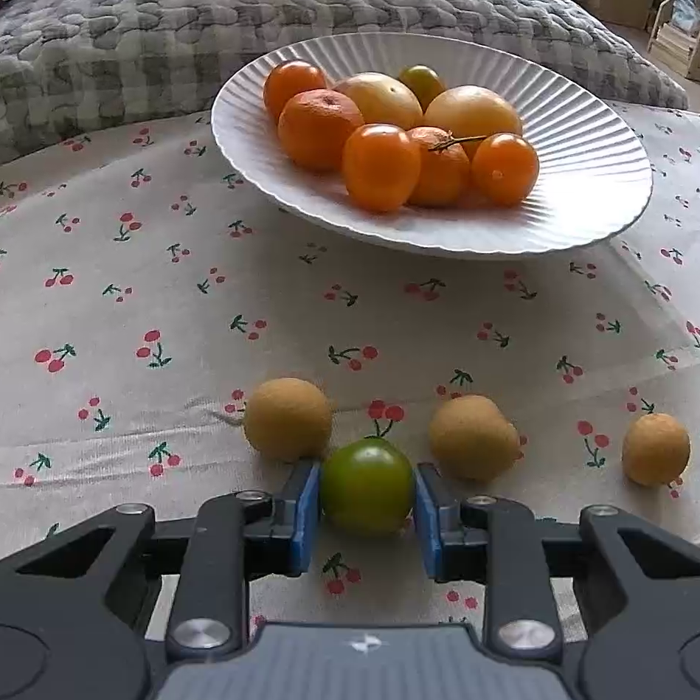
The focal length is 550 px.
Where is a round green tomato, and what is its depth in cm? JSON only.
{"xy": [367, 487], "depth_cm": 14.1}
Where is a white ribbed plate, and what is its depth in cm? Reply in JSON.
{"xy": [596, 153], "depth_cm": 25.1}
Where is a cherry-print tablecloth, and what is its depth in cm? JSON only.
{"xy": [87, 316], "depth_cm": 20.2}
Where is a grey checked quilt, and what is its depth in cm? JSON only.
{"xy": [124, 35], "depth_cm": 26.3}
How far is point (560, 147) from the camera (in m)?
0.26
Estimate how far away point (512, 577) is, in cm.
7.4
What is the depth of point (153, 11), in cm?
27.2
